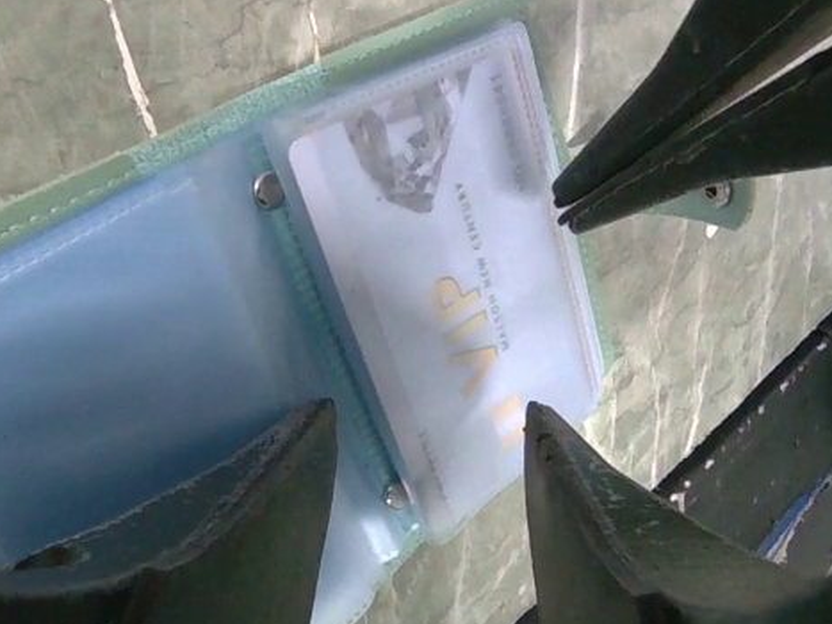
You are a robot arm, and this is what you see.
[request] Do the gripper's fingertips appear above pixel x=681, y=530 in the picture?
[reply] yes
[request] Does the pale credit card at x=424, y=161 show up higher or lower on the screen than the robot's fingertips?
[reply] higher
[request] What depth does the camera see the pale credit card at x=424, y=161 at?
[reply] roughly 148 mm
